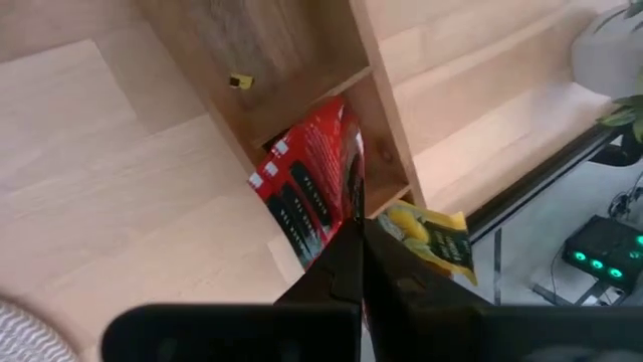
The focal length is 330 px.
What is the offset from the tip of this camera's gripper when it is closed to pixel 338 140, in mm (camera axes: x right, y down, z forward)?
(-3, -35, 36)

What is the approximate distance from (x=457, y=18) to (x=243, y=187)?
7.58 inches

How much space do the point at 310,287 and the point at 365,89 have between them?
0.419ft

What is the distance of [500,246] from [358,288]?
244.8 centimetres

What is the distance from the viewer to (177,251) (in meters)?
0.191

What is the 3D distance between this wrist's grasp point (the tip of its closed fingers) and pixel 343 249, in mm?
29

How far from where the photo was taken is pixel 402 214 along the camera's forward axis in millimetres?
207

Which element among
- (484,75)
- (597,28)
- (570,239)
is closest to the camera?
(484,75)

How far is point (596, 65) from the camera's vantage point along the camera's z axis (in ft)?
0.979

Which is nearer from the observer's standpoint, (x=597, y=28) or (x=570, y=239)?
(x=597, y=28)

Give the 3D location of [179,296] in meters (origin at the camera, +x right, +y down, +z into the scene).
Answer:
(-0.088, 0.073, 0.202)

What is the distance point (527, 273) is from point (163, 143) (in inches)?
116.34

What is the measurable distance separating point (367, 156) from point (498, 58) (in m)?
0.160

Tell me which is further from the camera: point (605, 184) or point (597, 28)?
point (605, 184)

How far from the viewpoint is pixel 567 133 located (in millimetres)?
369

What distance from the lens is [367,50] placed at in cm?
15.1

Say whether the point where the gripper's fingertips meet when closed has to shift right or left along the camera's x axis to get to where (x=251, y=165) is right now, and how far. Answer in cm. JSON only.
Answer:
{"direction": "left", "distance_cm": 4.1}

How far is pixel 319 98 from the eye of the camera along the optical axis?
15.2 cm

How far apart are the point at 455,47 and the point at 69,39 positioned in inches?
9.28

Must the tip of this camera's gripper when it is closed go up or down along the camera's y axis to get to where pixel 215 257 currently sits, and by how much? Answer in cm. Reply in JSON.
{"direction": "down", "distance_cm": 3.1}

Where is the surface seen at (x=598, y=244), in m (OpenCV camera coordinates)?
(2.157, 0.516, 2.519)

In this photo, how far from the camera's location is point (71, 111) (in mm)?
143

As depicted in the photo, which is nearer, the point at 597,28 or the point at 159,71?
the point at 159,71

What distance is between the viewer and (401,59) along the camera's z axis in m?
0.223

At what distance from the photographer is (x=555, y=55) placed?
0.308 metres

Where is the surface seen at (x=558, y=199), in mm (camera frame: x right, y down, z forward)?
(1700, 151, 2324)

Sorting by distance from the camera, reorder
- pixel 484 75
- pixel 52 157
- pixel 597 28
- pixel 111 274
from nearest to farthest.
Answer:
1. pixel 52 157
2. pixel 111 274
3. pixel 484 75
4. pixel 597 28
